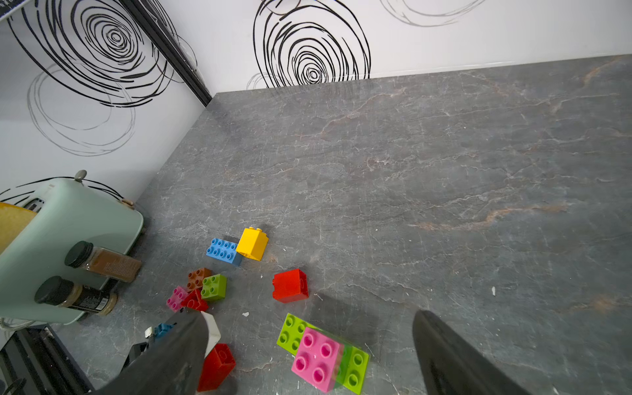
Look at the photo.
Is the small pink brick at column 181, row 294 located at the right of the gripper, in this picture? No
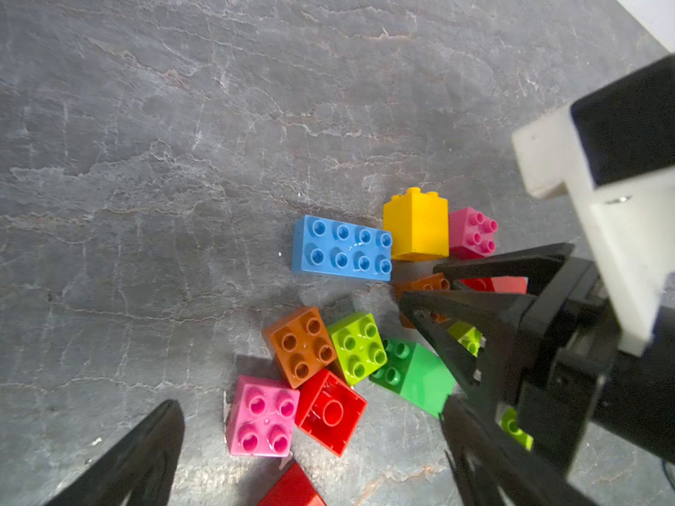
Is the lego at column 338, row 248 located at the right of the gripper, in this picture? Yes
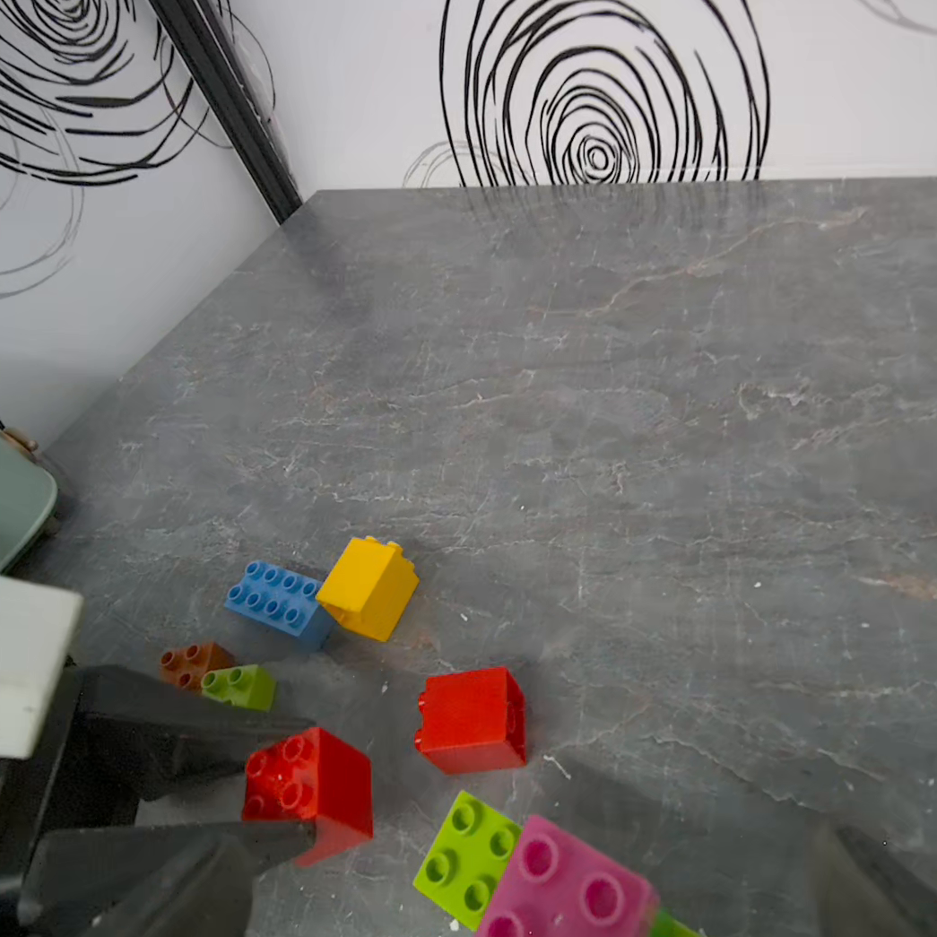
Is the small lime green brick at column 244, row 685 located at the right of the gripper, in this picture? No
